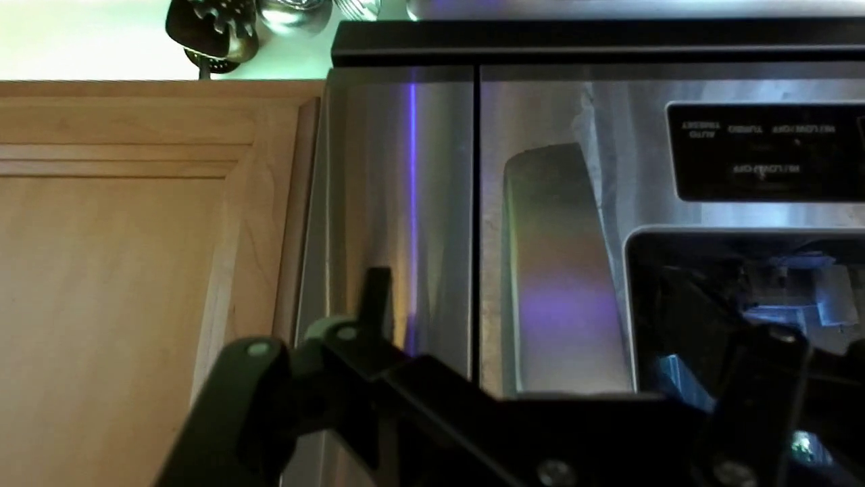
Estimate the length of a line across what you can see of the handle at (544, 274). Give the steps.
True span ≈ 4.0 cm
Edges: (509, 280), (608, 265)
Span in the image = √((608 − 509)² + (280 − 265)²) = 100 px
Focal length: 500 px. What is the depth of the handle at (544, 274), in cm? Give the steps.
Distance from the camera = focal length × true span / span in the image = 500 × 4.0 / 100 = 20.0 cm
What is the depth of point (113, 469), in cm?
27.6
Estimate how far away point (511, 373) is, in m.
0.187
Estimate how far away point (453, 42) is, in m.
0.255
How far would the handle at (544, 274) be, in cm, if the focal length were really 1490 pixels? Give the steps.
Distance from the camera = focal length × true span / span in the image = 1490 × 4.0 / 100 = 59.6 cm
